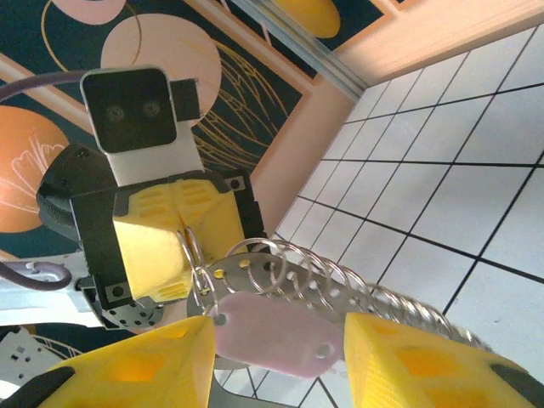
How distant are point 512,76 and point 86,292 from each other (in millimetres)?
511

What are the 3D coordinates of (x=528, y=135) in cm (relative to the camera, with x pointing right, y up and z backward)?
(25.4, 7.1, -32.9)

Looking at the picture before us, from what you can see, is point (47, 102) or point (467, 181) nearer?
point (467, 181)

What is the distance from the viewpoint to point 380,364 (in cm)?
6.4

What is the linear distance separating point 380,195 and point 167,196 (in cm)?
40.0

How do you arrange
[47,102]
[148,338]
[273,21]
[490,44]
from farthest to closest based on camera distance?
1. [273,21]
2. [47,102]
3. [490,44]
4. [148,338]

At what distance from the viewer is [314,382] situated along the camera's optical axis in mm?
396

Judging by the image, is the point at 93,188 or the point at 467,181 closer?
the point at 93,188

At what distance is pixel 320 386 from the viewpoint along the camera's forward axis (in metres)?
0.38

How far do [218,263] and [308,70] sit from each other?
30.74 inches

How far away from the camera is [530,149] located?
0.32m

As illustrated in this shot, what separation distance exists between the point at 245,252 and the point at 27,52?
792 millimetres

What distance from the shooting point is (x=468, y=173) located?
36.8 centimetres

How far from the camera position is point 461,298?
0.29m

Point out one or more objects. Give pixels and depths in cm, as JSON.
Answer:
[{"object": "pale lilac key", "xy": [263, 340], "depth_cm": 10.8}]

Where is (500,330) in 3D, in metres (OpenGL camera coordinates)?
(0.175, -0.094, -0.254)

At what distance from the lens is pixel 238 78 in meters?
0.77

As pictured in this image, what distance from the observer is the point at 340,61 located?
0.79 meters
